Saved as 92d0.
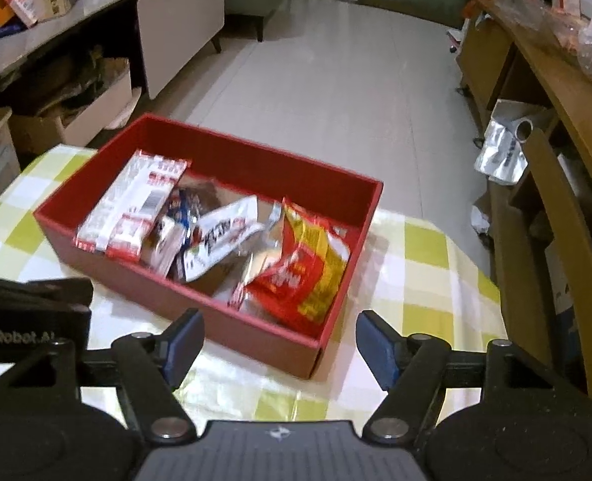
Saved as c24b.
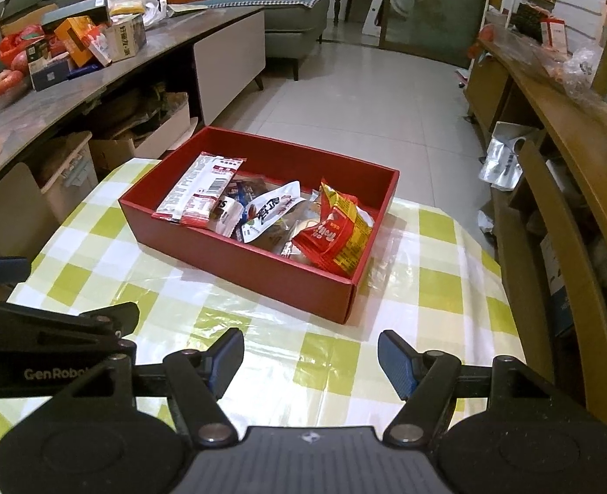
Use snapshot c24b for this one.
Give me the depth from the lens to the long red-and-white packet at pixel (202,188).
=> 12.9 inches
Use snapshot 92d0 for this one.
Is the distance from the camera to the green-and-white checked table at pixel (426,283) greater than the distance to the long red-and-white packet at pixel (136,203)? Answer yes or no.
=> Yes
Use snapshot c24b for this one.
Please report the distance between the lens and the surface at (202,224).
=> 11.7 inches
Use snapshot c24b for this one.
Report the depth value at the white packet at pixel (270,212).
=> 13.0 inches
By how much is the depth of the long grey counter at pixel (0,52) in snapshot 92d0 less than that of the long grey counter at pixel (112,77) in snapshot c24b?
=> 3.3 inches
